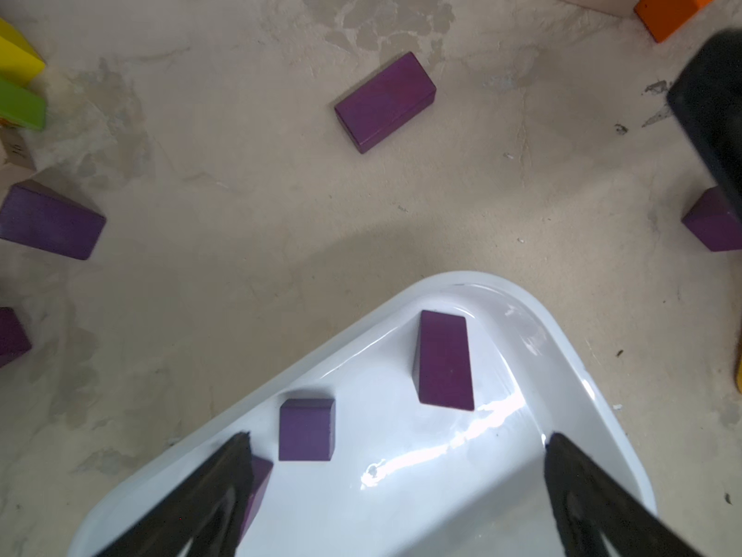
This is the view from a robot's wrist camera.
1. Scanning upward from the bottom edge of the image, which of the purple bar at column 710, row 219 or the purple brick at column 398, row 93 do you hit first?
the purple bar
2. Suppose the cube at column 444, row 385 and the purple bar swapped spots. In the image, which side of the purple bar would the cube at column 444, row 385 then be on: left or right?
right
3. Splitting the image with a vertical line between the purple bar and the cube at column 444, row 385, is the purple bar in the left or right part?
right
4. A horizontal line sweeps up the photo from the bottom edge. Which of the purple brick at column 398, row 93 or the purple bar does it touch first?
the purple bar
